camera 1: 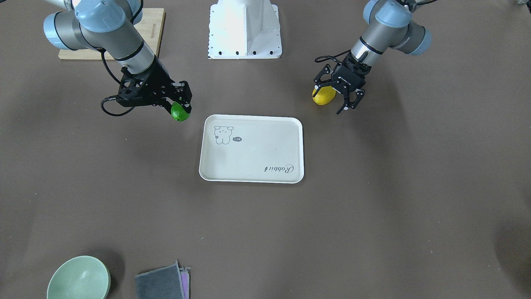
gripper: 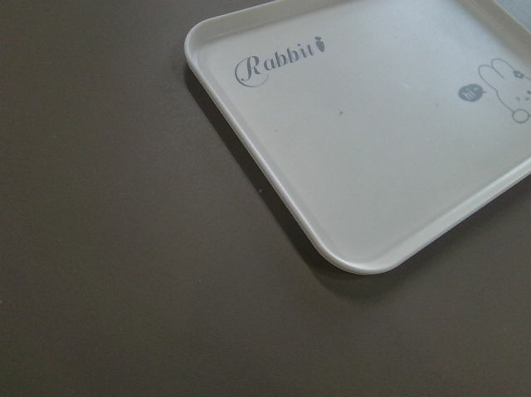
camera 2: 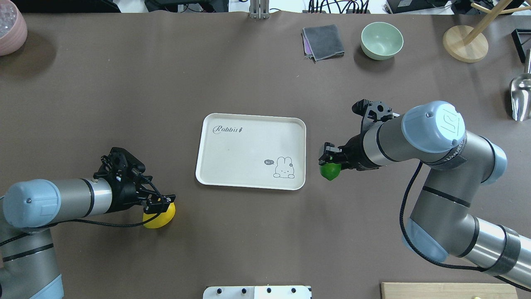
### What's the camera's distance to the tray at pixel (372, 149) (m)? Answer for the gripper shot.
Somewhere near 0.273 metres.

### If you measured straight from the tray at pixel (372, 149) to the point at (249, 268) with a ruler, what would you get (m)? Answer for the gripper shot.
~0.126 metres

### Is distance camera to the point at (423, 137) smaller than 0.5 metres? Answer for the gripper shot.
yes

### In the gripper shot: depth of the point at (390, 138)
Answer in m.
Close to 0.281 metres.

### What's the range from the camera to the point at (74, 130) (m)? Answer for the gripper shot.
0.241 metres, roughly.

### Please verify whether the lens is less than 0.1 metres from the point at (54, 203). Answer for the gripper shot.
no

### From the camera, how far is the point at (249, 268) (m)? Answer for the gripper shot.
Looks like 0.219 metres.

